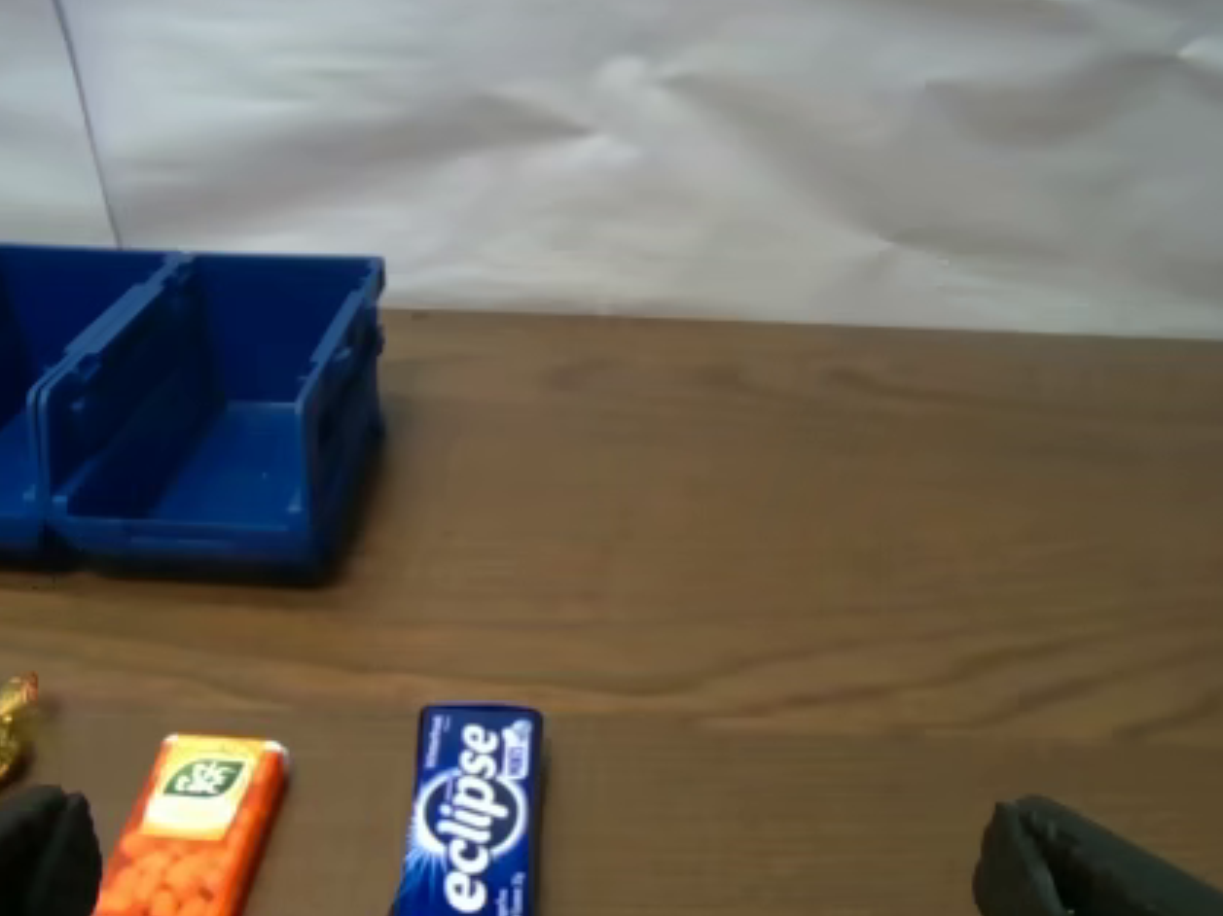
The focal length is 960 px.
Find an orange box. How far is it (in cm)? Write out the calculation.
Position in the image: (191, 844)
Edge pixels: (127, 823), (254, 869)
Size in pixels = √((254 - 127)² + (869 - 823)²) = 135 px
True size ≈ 3.9 cm
Distance from the camera = focal length · true size / size in pixels = 960 · 3.9 / 135 = 27.7 cm
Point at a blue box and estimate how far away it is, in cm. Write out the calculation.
Position in the image: (465, 914)
Edge pixels: (406, 840), (534, 842)
Size in pixels = √((534 - 406)² + (842 - 840)²) = 128 px
True size ≈ 3.5 cm
Distance from the camera = focal length · true size / size in pixels = 960 · 3.5 / 128 = 26.2 cm
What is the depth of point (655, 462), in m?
0.467
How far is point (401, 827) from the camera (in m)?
0.289
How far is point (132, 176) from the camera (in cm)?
56.3
